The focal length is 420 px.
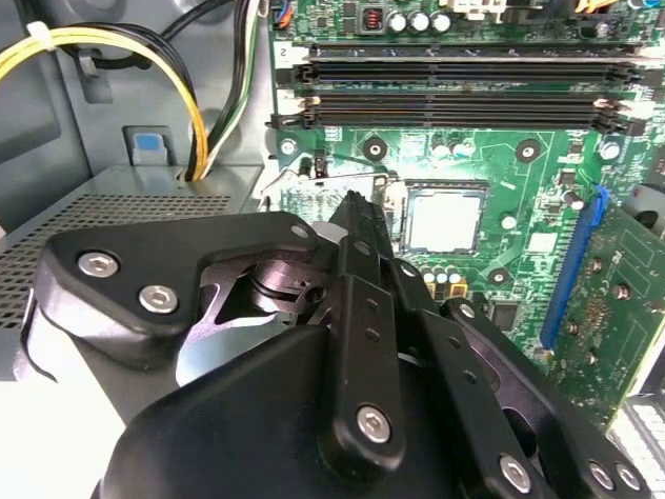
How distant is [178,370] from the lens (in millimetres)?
77

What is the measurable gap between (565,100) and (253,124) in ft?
0.488

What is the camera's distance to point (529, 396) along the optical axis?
100 mm

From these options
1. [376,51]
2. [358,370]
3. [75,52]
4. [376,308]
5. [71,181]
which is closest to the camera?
[358,370]

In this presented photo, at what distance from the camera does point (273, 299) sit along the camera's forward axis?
11.5cm

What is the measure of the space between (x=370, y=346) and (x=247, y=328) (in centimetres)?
3.9

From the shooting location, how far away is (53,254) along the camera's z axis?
0.230 ft

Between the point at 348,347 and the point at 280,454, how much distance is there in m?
0.024

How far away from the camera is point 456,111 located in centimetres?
19.2

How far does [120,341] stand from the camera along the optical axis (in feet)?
0.222

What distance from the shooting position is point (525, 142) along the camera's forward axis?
202mm

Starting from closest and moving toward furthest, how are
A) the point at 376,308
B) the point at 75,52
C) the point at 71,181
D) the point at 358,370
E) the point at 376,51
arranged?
the point at 358,370
the point at 376,308
the point at 376,51
the point at 75,52
the point at 71,181

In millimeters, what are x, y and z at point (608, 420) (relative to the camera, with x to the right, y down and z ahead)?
(132, 81, 198)

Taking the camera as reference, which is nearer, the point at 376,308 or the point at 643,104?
the point at 376,308

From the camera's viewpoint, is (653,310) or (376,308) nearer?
(376,308)

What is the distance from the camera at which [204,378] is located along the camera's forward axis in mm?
69

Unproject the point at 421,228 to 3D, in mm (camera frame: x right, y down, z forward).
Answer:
(48, -11, 224)

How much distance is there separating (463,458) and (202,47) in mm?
201

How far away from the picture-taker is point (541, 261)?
9.31 inches

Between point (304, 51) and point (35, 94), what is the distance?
13.0cm

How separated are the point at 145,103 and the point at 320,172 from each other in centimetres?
9.7

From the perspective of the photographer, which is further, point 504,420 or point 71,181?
point 71,181

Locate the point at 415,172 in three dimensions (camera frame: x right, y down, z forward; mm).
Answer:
(42, -40, 213)
